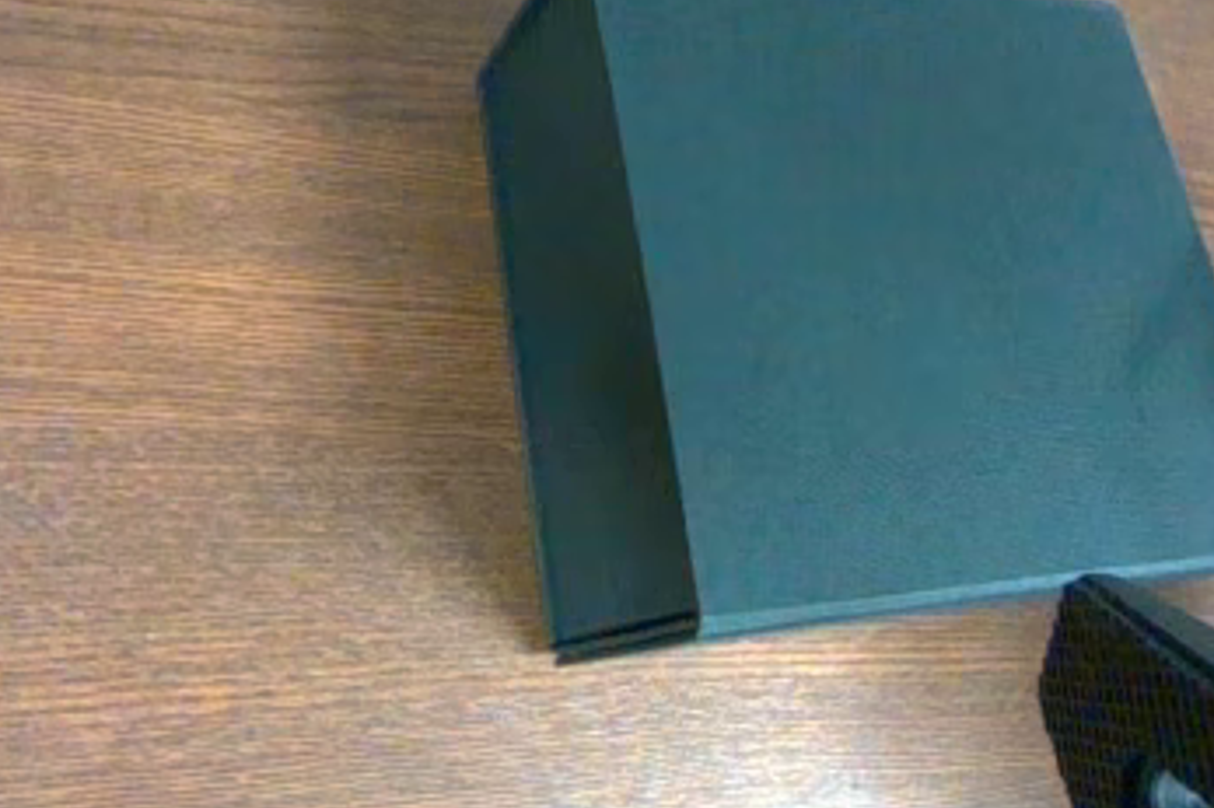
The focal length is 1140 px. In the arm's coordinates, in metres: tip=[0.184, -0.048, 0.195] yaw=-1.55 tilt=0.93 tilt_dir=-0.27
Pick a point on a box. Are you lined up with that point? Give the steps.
Box: at (890, 400)
Spot straight below the gripper: (197, 709)
Error right in the image: about 0.149 m
Error up in the image: about 0.073 m
Image right, in the arm's axes = (cos(yaw), sin(yaw)) = (cos(-1.55), sin(-1.55)) = (0.021, -1.000)
Image up, in the arm's axes = (-sin(yaw), cos(yaw)) = (1.000, 0.021)
Move = error right * image right + error up * image up = 0.149 * (0.021, -1.000) + 0.073 * (1.000, 0.021) = (0.076, -0.147) m
Target = tip + move = (0.184, -0.048) + (0.076, -0.147) = (0.260, -0.195) m
Length of the move = sqrt(0.076^2 + (-0.147)^2) = 0.165 m
Lined up (within 0.02 m)? 0.165 >= 0.02, so no
